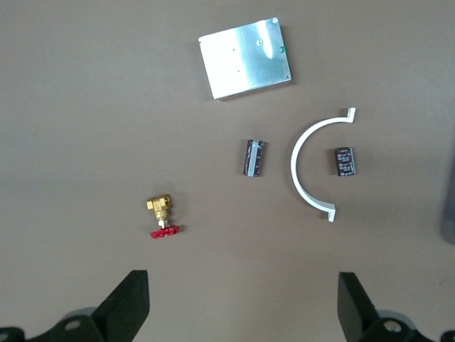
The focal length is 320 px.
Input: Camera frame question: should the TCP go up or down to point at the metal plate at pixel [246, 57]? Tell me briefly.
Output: Needs to go up.
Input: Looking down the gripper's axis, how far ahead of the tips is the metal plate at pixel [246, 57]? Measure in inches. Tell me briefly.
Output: Roughly 14.5 in.
